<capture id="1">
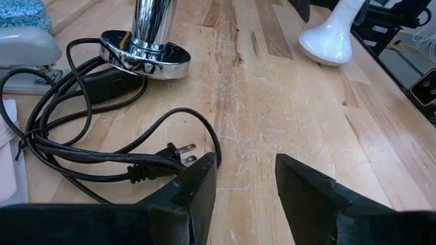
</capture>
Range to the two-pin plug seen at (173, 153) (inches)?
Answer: ~6 in
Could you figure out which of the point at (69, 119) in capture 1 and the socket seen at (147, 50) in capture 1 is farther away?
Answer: The socket seen at (147, 50) in capture 1
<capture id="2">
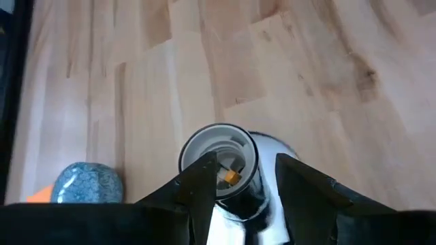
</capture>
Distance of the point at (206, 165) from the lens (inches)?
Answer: ~3 in
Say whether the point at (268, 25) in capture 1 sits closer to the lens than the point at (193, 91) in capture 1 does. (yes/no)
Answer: No
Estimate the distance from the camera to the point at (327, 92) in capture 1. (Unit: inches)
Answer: ~12 in
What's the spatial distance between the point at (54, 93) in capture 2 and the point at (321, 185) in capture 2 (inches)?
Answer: ~14 in
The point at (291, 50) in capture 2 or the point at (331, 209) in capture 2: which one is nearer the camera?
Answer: The point at (331, 209) in capture 2
